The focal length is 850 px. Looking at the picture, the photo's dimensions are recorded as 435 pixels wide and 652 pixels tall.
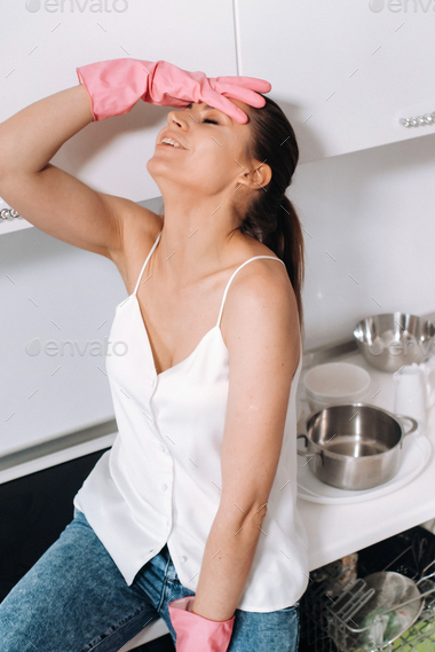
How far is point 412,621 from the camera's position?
57.3 inches

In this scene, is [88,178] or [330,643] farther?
[330,643]

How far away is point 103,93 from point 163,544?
2.25 feet

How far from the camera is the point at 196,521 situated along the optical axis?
133cm

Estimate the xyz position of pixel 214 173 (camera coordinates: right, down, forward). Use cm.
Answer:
(0, -22, 121)

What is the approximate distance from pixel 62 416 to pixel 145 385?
0.48 meters

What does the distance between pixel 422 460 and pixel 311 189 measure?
623 mm

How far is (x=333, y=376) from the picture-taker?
6.14 feet

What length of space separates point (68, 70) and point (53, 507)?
81 centimetres

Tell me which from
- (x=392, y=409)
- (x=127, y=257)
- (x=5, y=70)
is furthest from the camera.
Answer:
(x=392, y=409)

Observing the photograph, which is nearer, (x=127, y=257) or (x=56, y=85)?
(x=56, y=85)

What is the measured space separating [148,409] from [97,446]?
0.48m

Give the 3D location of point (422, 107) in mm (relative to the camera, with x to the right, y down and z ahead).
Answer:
(360, -383, 1482)

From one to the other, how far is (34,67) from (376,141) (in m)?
0.60

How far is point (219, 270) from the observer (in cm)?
130

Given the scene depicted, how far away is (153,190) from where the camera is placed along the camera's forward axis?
1.31 meters

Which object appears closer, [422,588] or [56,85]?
[56,85]

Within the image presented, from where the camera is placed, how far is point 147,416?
134 cm

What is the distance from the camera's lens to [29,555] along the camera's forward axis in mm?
1473

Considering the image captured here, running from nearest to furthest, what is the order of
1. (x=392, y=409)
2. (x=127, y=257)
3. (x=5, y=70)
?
(x=5, y=70) → (x=127, y=257) → (x=392, y=409)

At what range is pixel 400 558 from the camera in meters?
1.69

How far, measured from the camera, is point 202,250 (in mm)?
1297

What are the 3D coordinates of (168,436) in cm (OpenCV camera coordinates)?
(-7, 17, 131)
